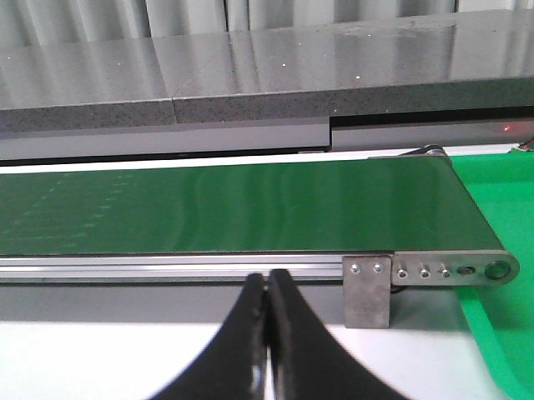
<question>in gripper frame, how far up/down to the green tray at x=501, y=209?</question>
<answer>down 9.5 centimeters</answer>
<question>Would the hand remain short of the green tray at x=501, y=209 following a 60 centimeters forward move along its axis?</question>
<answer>no</answer>
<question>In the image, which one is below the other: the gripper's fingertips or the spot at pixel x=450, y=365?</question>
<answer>the spot at pixel x=450, y=365</answer>
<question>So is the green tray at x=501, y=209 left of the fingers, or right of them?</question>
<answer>right</answer>
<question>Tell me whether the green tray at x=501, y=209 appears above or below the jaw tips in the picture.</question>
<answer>above</answer>
